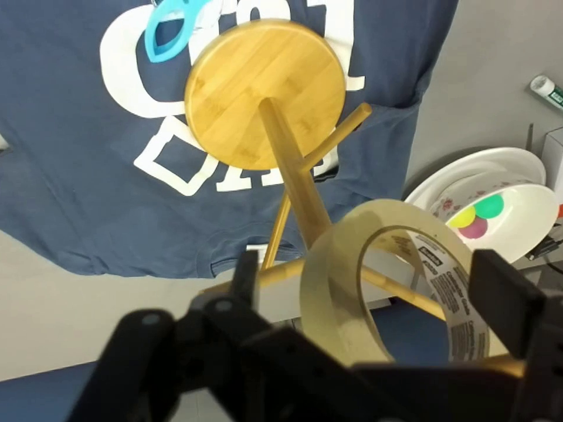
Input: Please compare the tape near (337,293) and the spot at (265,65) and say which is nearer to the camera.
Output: The tape near (337,293).
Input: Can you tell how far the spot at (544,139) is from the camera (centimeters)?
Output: 55.5 centimetres.
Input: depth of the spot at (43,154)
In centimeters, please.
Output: 43.1 centimetres.
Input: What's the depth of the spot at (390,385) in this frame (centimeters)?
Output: 9.0 centimetres.
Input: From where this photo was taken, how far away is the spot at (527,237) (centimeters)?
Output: 58.6 centimetres.
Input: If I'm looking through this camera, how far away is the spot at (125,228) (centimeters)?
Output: 51.8 centimetres.
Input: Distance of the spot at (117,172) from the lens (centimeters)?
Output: 46.5 centimetres.
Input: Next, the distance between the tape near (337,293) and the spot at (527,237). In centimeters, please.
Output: 50.0 centimetres.
